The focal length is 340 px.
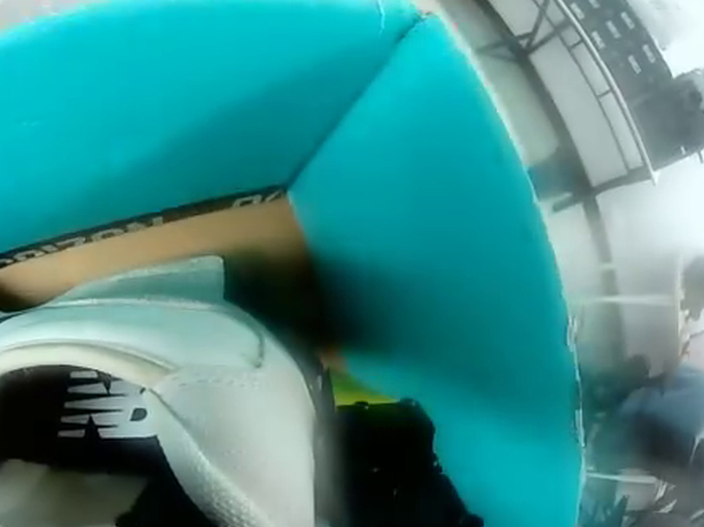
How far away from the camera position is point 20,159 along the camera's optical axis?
5.8 cm

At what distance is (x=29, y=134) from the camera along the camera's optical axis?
0.171 ft

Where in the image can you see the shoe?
[206,388]

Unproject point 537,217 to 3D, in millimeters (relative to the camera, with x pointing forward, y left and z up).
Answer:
(80, -49, 11)

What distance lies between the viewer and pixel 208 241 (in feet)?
0.583

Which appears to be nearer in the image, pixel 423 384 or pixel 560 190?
pixel 423 384

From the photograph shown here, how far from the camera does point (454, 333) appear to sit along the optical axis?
11.9 cm

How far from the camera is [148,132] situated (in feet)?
0.273

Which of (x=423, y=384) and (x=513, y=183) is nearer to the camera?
(x=513, y=183)

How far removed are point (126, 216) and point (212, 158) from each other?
0.191ft

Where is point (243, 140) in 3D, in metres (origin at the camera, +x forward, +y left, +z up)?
(0.116, 0.040, 0.046)

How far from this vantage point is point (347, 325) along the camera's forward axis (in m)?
0.189

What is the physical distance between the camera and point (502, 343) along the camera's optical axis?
10.1cm

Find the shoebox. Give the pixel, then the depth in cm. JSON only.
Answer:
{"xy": [126, 114], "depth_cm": 7.0}

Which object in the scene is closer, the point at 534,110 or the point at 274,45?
the point at 274,45

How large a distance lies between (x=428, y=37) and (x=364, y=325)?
0.134m

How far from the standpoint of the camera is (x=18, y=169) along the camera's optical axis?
6.0cm

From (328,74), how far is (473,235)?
2.62 inches

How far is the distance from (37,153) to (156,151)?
4.2cm
